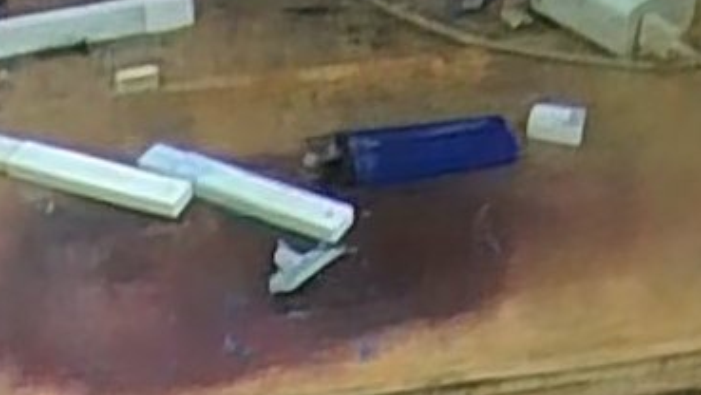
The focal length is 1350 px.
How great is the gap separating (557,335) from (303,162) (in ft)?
0.40

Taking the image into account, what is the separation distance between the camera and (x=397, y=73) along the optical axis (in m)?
0.57

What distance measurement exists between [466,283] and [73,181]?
0.490ft

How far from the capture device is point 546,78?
558 mm

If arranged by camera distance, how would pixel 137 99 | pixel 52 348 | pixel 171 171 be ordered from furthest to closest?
pixel 137 99 > pixel 171 171 > pixel 52 348

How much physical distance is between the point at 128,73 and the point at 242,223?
0.339 ft

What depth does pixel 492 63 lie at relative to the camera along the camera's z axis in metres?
0.58

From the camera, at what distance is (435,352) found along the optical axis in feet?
1.44

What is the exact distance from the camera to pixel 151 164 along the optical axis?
498mm

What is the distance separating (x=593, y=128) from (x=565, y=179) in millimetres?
33

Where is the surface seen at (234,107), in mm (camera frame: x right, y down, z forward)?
(-46, -36, 546)

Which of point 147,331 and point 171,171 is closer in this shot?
point 147,331

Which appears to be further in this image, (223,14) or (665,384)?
(223,14)

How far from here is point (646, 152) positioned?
523 mm

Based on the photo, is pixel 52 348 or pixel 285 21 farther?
pixel 285 21

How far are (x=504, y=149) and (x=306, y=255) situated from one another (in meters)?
0.10

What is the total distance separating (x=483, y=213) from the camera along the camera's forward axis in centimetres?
48.5

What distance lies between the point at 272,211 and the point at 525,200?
3.65 inches

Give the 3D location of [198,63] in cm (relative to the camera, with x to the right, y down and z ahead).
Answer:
(-6.2, -5.5, 56.4)

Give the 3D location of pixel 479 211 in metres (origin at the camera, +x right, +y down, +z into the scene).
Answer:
(0.047, 0.005, 0.485)

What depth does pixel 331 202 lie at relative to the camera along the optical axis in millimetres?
483

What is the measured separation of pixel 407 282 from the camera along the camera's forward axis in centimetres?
46.9

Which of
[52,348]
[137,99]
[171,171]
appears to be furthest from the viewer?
[137,99]
